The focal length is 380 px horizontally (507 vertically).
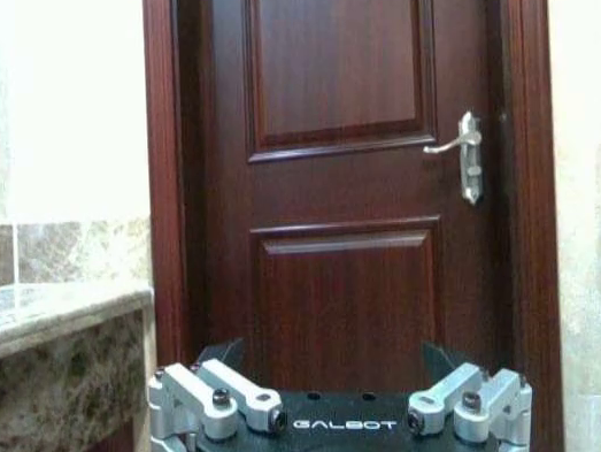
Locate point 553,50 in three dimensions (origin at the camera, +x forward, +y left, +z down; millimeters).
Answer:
(700, -489, -255)

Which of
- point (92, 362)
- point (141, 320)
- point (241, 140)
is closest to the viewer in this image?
point (92, 362)

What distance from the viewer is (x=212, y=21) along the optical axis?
0.967 m

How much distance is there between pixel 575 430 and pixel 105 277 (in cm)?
102.6

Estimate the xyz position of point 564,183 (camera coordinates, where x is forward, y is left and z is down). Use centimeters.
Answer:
(69.4, -50.8, -6.1)

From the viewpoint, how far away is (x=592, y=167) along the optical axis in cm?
68.4

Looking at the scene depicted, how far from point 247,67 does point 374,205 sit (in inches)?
16.16

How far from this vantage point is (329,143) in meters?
0.901

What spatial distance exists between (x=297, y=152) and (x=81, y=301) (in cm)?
51.3

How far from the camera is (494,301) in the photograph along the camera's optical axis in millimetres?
808

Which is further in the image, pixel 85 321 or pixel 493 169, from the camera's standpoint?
pixel 493 169

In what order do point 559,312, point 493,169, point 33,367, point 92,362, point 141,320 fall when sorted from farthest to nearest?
point 141,320 → point 493,169 → point 92,362 → point 559,312 → point 33,367

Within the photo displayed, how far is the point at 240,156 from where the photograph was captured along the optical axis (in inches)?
37.36

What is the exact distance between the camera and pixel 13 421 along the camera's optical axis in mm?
576

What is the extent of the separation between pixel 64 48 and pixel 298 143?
61.1 centimetres

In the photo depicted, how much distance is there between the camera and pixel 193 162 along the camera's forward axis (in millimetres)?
918

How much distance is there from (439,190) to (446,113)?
13.3cm

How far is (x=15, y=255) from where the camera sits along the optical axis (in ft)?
3.115

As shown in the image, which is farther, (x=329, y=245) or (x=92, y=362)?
(x=329, y=245)

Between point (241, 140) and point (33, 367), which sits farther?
point (241, 140)

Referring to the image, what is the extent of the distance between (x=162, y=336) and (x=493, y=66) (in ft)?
2.809

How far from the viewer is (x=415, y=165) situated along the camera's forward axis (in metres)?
0.855

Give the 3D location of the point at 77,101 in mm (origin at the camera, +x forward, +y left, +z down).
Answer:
(937, 549, -230)
